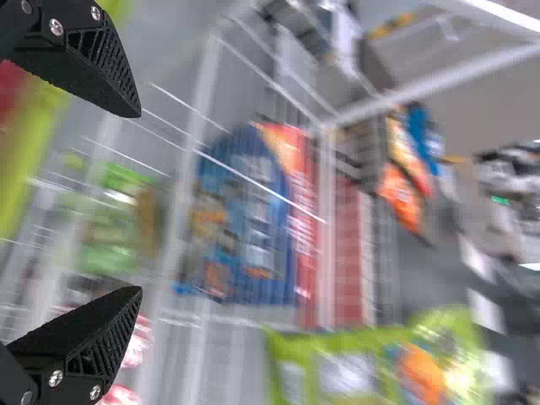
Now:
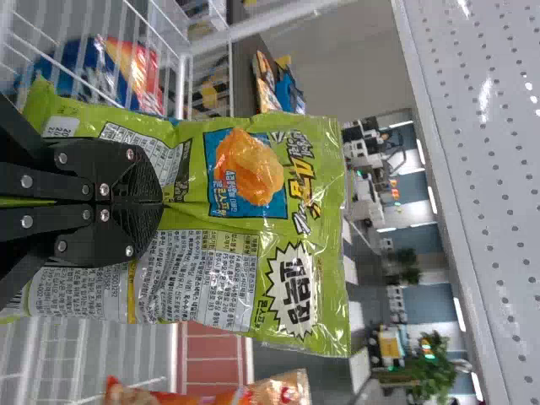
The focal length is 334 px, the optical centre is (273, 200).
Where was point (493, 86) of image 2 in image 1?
out of view
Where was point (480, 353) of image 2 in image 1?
out of view
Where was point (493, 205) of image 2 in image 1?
out of view
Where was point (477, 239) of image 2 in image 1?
out of view
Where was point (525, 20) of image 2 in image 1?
out of view
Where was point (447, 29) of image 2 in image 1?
out of view
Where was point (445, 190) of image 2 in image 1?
out of view
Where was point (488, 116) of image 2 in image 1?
out of view
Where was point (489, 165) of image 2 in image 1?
out of view
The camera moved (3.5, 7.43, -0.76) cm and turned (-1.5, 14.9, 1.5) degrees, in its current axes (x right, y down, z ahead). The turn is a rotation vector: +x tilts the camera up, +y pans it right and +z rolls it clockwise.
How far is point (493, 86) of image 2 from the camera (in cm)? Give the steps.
Same point in image 1: out of view, so can't triangulate
Depth by eye ~ 35.2 cm
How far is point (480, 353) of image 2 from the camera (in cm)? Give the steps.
Same point in image 1: out of view, so can't triangulate
Depth by eye ~ 28.8 cm
